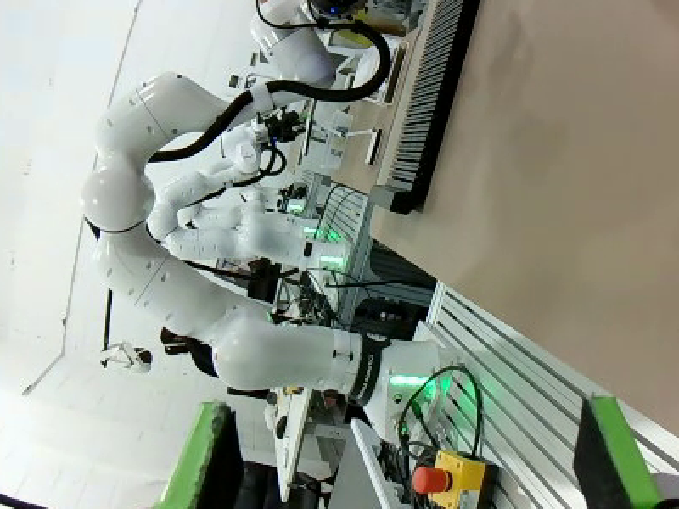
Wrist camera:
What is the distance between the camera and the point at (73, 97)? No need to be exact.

The point at (73, 97) sits about 471 cm away.

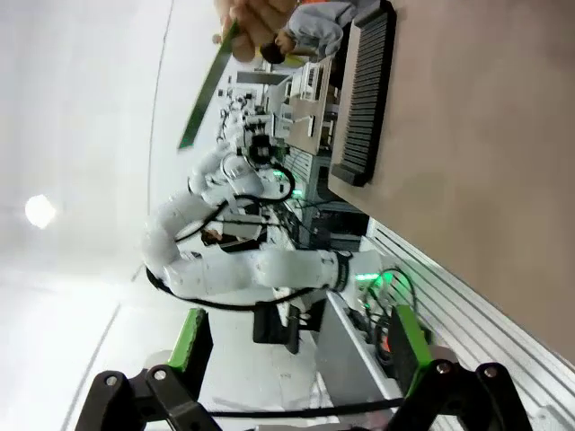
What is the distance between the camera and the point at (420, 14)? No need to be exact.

The point at (420, 14) sits about 55 cm away.

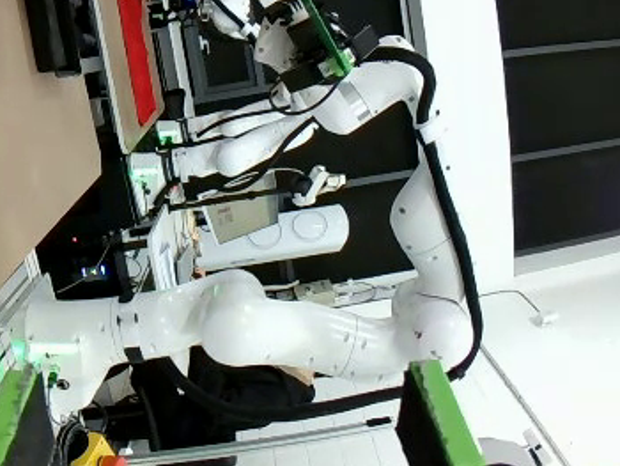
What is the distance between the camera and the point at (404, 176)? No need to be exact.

The point at (404, 176) sits about 521 cm away.

